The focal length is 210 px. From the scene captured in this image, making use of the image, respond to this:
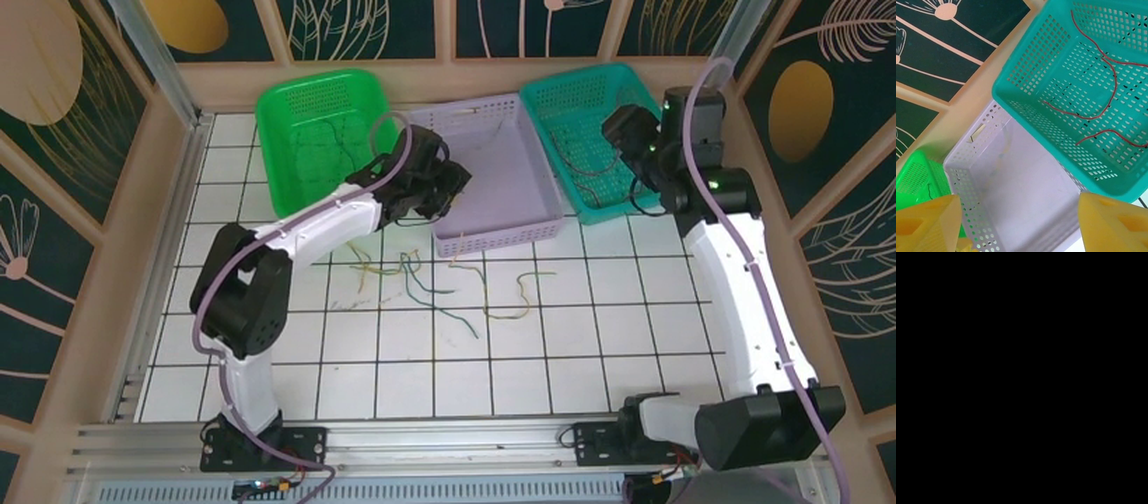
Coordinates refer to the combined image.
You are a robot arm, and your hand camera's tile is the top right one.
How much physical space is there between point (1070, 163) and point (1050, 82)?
0.833ft

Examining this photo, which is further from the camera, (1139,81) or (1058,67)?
(1058,67)

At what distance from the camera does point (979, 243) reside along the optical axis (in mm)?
425

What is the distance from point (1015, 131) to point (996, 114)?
0.064m

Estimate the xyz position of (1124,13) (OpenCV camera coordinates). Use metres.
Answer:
(0.165, -0.182, 0.340)

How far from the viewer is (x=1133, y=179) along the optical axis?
0.278 meters

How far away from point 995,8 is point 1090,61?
0.743ft

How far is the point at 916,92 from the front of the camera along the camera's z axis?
49.5 cm

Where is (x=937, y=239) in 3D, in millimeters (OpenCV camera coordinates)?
(-28, 38, 67)

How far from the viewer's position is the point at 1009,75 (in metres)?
0.467

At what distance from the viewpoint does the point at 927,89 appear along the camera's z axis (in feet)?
1.644

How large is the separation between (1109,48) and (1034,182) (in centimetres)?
32.3

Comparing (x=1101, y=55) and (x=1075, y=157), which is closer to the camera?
(x=1075, y=157)

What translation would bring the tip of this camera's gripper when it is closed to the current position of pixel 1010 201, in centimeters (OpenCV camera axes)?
(-2.5, 14.1, 38.6)

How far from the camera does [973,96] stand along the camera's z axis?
57.3cm

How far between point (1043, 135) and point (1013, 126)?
0.627 feet

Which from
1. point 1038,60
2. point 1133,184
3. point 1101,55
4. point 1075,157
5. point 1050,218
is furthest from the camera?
point 1038,60

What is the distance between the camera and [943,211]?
73mm

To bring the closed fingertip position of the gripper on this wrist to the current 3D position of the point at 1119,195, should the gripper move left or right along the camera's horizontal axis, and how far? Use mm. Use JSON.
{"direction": "right", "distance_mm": 122}

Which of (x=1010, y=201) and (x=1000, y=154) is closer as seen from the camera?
(x=1010, y=201)

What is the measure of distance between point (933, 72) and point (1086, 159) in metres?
0.382

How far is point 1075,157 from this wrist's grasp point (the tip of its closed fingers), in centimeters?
25.7

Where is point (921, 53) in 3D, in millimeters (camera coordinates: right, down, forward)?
(-212, -153, 431)

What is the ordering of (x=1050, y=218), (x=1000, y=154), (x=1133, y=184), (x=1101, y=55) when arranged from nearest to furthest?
(x=1133, y=184) → (x=1050, y=218) → (x=1101, y=55) → (x=1000, y=154)

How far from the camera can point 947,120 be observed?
60.5 centimetres

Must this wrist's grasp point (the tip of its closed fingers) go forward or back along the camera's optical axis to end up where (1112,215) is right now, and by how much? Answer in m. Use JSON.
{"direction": "back", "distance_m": 0.023}

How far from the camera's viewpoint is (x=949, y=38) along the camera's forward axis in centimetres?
43.0
